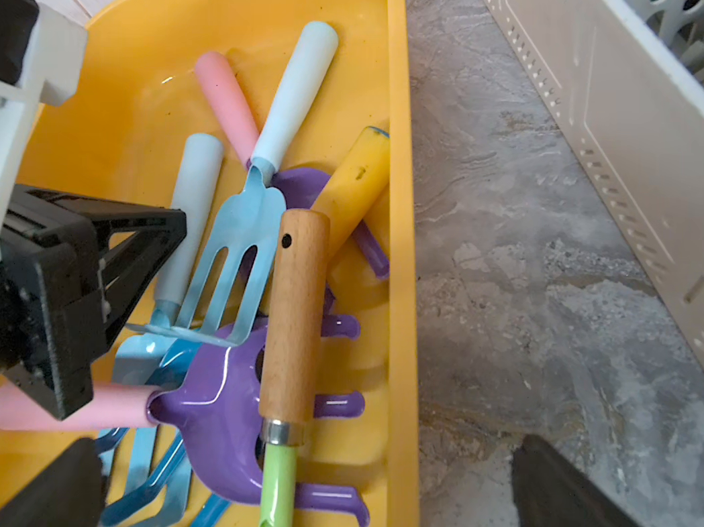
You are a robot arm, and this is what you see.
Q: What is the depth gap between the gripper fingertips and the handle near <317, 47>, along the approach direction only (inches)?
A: 9.3 in
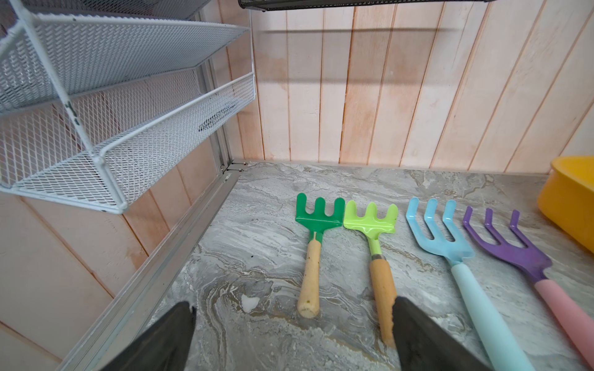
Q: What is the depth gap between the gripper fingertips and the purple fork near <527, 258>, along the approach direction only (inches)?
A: 5.0 in
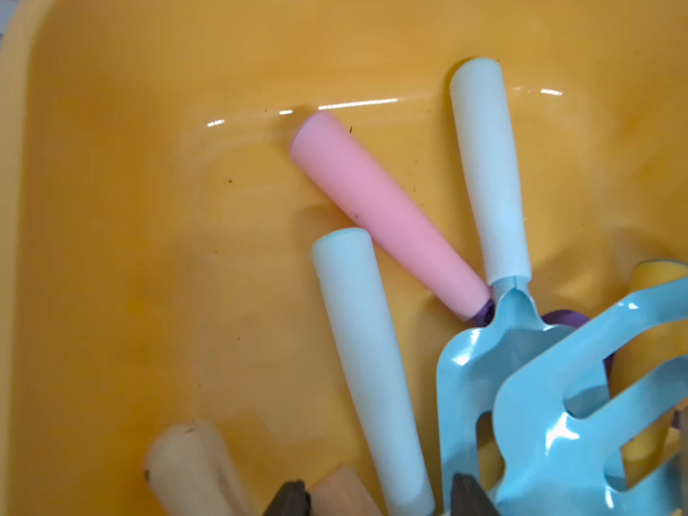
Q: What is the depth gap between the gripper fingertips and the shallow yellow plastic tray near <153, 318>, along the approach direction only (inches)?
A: 2.0 in
